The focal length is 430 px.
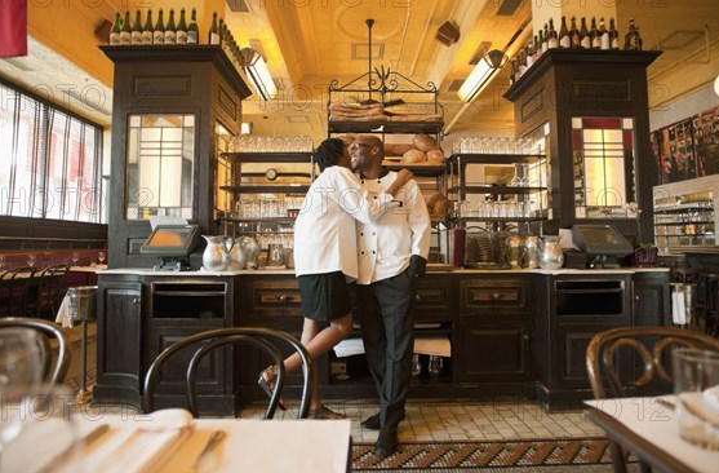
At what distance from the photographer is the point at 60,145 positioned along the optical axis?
8355 mm

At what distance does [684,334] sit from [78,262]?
886 centimetres

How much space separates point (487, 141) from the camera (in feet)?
12.8

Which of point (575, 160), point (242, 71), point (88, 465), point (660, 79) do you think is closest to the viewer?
point (88, 465)

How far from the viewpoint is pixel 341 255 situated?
2689 millimetres

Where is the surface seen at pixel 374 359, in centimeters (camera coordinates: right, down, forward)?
(10, 81, 284)

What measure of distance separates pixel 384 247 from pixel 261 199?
5.73 ft

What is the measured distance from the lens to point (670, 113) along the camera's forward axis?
8947 mm

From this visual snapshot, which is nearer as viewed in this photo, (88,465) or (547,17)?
(88,465)

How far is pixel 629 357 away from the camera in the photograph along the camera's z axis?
3.29m

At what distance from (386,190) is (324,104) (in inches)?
242

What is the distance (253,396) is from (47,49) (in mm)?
5376

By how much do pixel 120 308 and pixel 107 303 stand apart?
123mm

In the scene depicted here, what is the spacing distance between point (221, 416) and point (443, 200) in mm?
2461

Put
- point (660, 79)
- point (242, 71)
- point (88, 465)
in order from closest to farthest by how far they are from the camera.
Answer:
point (88, 465), point (242, 71), point (660, 79)

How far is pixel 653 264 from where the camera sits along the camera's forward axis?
3.50m

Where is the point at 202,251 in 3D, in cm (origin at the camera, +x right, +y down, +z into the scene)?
(-132, 12, 360)

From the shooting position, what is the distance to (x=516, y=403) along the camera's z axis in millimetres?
3366

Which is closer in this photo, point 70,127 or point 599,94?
point 599,94

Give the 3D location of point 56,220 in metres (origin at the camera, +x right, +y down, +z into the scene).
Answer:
(-5.44, -0.29, 7.72)

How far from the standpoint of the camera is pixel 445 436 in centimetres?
278

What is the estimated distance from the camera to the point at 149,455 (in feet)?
2.57

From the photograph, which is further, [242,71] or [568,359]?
[242,71]
